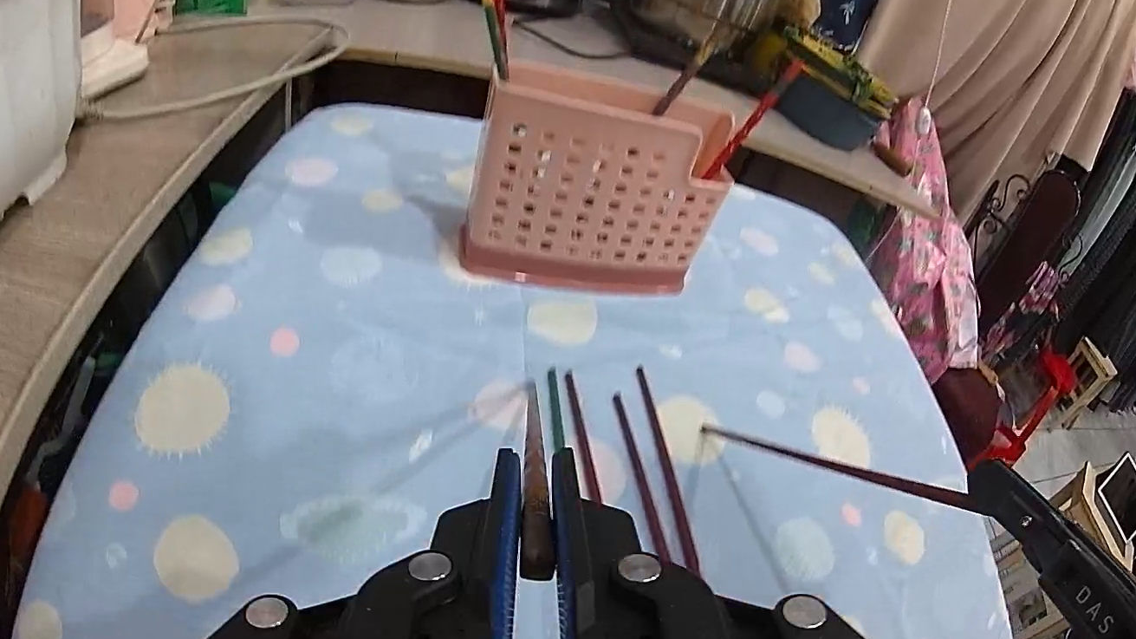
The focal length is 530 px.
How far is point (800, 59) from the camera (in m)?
0.758
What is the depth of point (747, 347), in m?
0.405
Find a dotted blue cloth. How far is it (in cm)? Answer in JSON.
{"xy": [319, 389], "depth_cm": 29.2}
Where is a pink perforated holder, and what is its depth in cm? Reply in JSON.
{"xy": [588, 193], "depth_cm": 35.0}
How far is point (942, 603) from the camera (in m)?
0.267
